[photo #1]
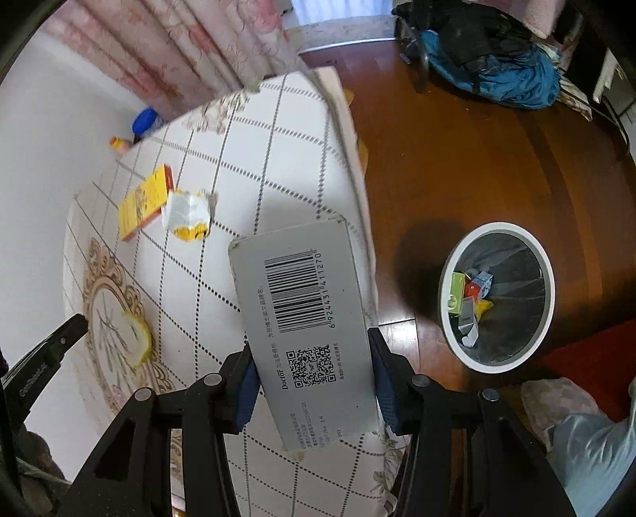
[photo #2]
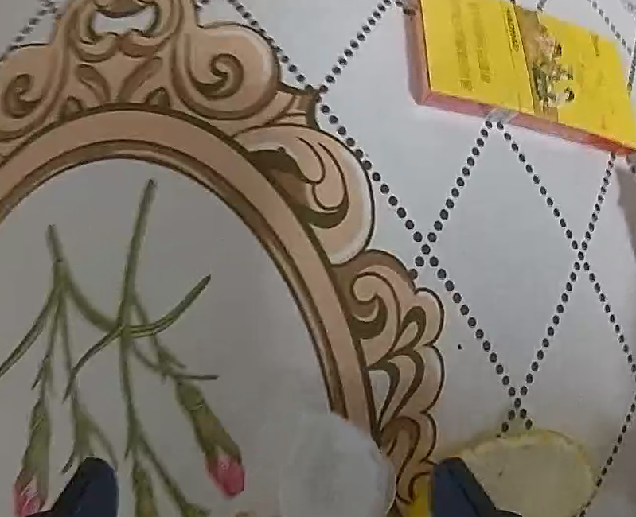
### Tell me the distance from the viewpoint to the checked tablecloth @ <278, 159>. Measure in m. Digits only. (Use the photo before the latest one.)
0.22

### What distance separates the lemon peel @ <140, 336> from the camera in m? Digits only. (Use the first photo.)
0.23

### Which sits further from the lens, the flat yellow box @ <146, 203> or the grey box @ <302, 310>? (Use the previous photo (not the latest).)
flat yellow box

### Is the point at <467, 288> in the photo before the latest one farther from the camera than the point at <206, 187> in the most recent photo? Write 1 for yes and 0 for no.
1

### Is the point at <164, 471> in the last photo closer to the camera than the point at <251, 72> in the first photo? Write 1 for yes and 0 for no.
1

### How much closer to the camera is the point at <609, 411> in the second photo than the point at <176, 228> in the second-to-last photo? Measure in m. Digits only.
0.04

